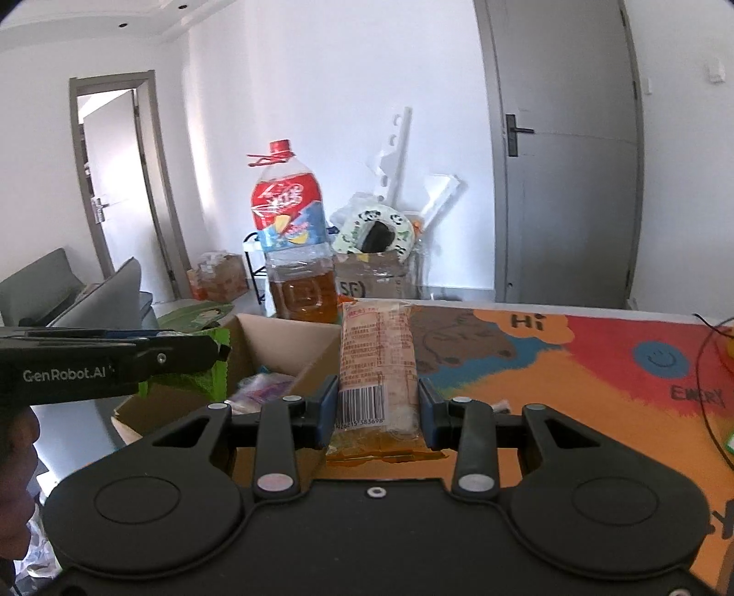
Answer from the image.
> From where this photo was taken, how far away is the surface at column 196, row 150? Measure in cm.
231 centimeters
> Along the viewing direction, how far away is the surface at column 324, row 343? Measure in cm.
36 centimeters
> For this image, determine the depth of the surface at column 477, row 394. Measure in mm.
374 millimeters
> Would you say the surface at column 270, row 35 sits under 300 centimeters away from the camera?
Yep
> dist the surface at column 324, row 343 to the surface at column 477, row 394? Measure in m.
0.18 meters
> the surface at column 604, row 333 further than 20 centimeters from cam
Yep
